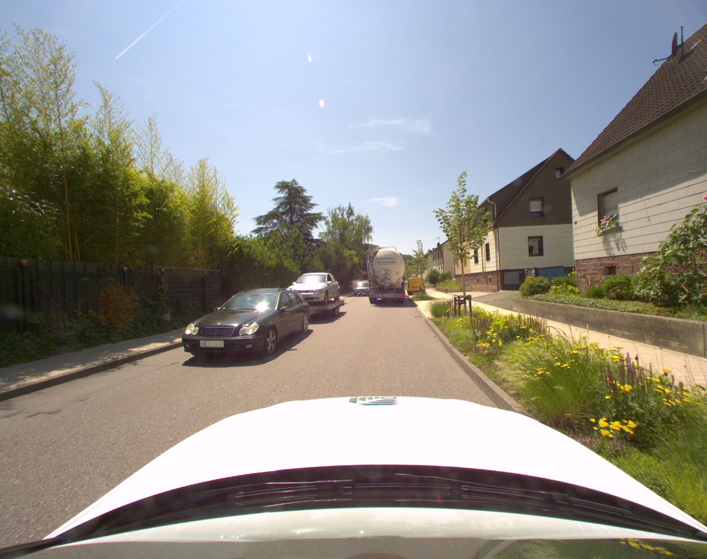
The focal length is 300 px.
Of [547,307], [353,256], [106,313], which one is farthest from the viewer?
[353,256]

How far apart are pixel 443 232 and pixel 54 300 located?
9.99 m

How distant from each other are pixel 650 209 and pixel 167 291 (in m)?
15.2

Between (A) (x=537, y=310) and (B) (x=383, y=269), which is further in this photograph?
(B) (x=383, y=269)

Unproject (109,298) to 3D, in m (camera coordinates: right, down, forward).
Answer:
(-6.23, 0.48, 8.01)

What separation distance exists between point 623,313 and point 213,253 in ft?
45.1

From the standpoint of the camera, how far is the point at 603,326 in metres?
6.95

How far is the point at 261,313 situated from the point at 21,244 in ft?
15.9

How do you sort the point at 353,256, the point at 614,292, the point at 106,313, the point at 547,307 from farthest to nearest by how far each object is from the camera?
the point at 353,256, the point at 547,307, the point at 614,292, the point at 106,313

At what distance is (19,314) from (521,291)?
48.4 ft

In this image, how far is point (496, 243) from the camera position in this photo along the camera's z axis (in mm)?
21901

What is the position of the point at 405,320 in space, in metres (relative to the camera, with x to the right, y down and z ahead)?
(2.12, 1.64, 11.97)

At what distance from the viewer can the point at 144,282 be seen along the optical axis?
9137 mm

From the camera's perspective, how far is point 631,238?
9.34 m

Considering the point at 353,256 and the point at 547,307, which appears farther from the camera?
the point at 353,256

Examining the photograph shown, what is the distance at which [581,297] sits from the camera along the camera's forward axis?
351 inches

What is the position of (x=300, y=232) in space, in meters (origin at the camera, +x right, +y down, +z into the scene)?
(-6.67, -5.97, 39.19)

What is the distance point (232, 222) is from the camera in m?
12.6

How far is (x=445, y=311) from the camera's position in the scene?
1136 centimetres

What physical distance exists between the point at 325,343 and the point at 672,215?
401 inches

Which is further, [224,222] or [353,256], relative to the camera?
[353,256]

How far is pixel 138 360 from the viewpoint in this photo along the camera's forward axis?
6448 mm

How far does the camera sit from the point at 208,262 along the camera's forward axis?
1280cm
